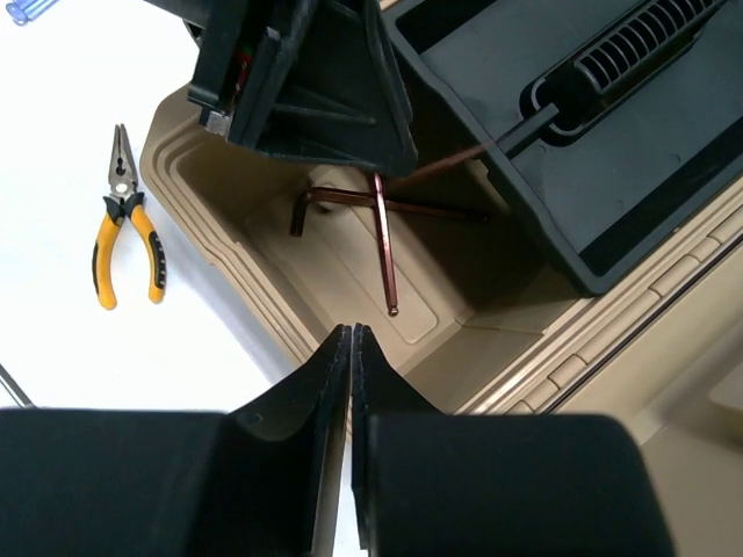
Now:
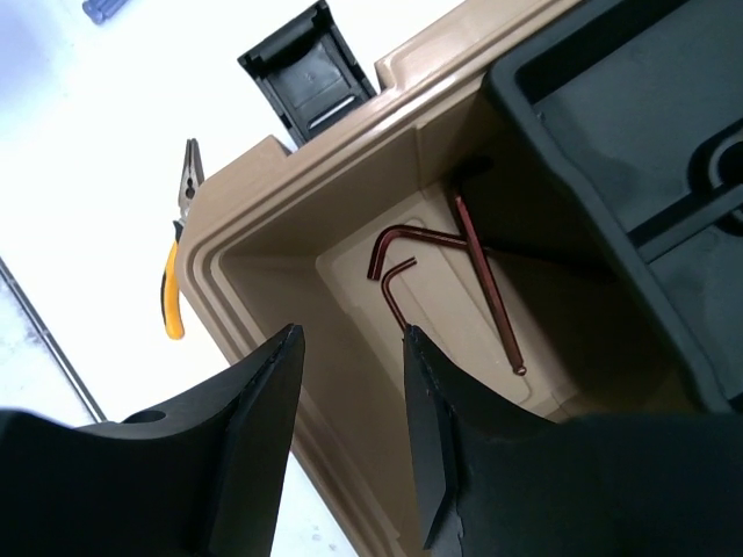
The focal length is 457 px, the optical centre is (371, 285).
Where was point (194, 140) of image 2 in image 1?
[122, 126]
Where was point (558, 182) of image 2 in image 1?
[433, 93]
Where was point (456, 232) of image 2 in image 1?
[364, 191]
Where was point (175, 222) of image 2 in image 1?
[106, 197]
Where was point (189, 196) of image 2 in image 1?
[120, 174]
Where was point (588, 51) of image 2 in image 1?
[443, 19]
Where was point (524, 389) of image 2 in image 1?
[432, 318]
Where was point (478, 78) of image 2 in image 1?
hidden
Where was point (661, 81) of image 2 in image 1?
[494, 47]
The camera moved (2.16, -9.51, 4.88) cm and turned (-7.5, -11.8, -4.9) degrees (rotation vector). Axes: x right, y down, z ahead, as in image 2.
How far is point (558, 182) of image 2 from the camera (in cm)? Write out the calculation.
Match in image 1: (433, 93)
Lens distortion: small
With the camera's turn undone = (433, 93) rotated by (7.5, 11.8, 4.9) degrees = (563, 15)
Parallax in y = 15 − 182 = -167 px
Pixels from centre = 15 − 285 = -270 px
Depth = (focal length × move down − pixels from centre × move ahead) ÷ parallax = (457 × (-9.51) − (-270) × 4.88) ÷ (-167) = (-4346.07 − (-1317.6)) ÷ (-167) = -3028.47 ÷ (-167) = 18.1 cm
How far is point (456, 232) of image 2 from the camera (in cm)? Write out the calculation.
Match in image 1: (364, 191)
Lens distortion: small
With the camera's turn undone = (364, 191) rotated by (7.5, 11.8, 4.9) degrees = (472, 128)
Parallax in y = 128 − 232 = -104 px
Pixels from centre = 128 − 285 = -157 px
Depth = (focal length × move down − pixels from centre × move ahead) ÷ parallax = (457 × (-9.51) − (-157) × 4.88) ÷ (-104) = (-4346.07 − (-766.16)) ÷ (-104) = -3579.91 ÷ (-104) = 34.4 cm
